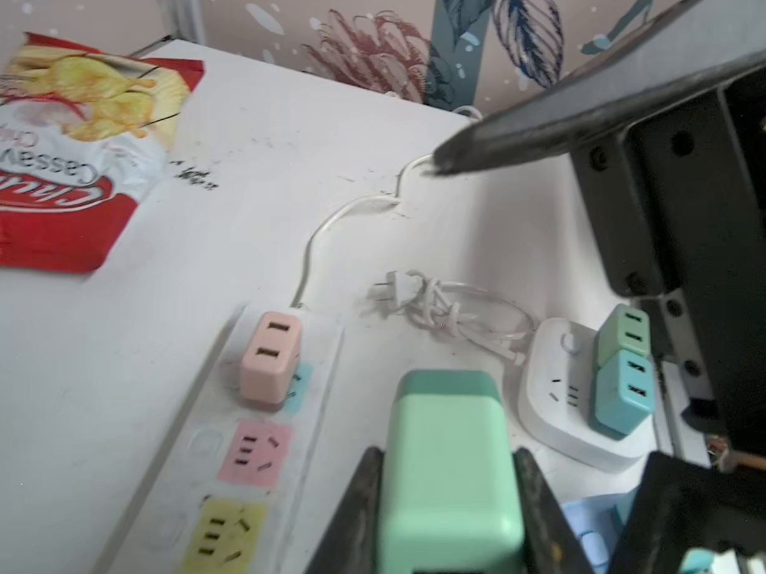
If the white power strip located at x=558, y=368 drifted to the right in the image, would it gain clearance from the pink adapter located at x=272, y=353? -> yes
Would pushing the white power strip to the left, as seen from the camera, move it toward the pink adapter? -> yes
